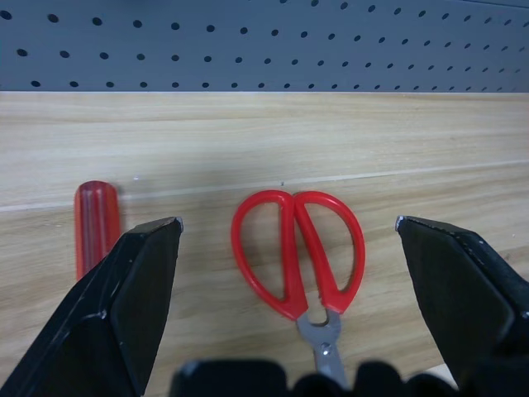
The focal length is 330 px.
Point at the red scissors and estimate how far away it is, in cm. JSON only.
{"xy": [320, 335], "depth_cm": 17.7}
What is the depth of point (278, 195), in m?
0.218
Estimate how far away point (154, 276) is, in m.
0.080
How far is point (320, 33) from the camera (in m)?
0.246
